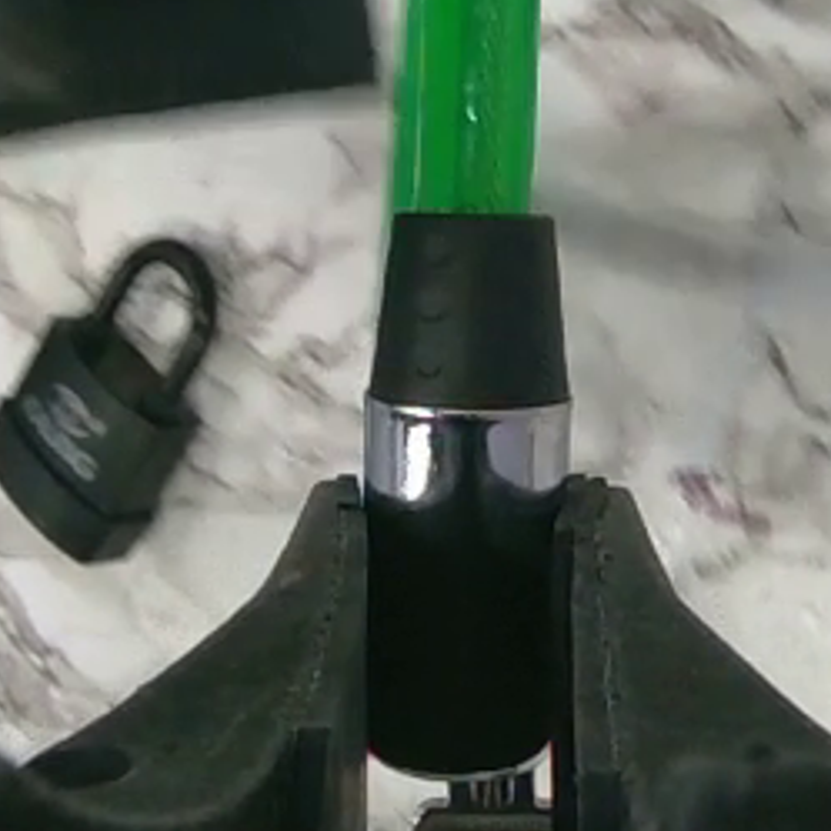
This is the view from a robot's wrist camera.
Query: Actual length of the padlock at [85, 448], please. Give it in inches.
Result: about 3.5 in
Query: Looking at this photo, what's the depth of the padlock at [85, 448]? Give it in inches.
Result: about 14.0 in
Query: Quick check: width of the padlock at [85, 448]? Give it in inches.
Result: about 2.0 in
